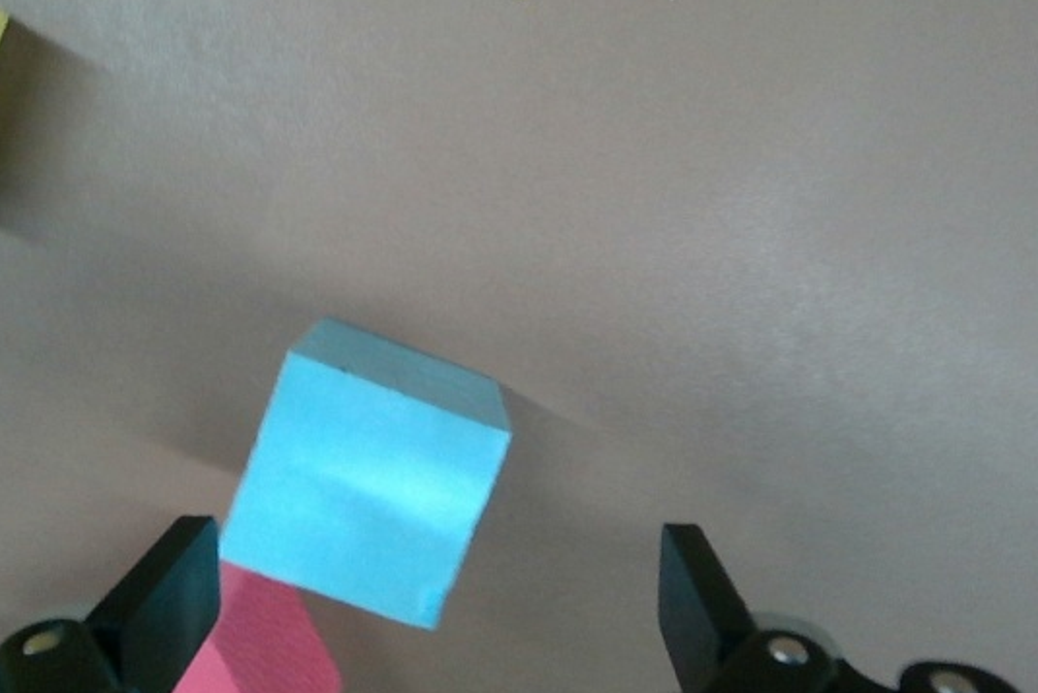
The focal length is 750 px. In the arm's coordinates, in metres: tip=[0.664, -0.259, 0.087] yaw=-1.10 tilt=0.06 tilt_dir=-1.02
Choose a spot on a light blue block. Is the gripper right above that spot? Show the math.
Light blue block: at (371, 472)
Where the gripper would land: (440, 503)
Error right in the picture ~ -0.017 m
Error up in the picture ~ 0.010 m
Picture right, in the arm's axes = (cos(yaw), sin(yaw)) = (cos(-1.10), sin(-1.10)) = (0.454, -0.891)
Picture up, in the arm's axes = (-sin(yaw), cos(yaw)) = (0.891, 0.454)
Move = error right * picture right + error up * picture up = -0.017 * (0.454, -0.891) + 0.010 * (0.891, 0.454) = (0.001, 0.020) m
Goal = tip + move = (0.664, -0.259) + (0.001, 0.020) = (0.665, -0.239) m
Length of the move = sqrt(0.001**2 + 0.020**2) = 0.02002 m
Lined up (within 0.02 m)? 0.02002 >= 0.02, so no
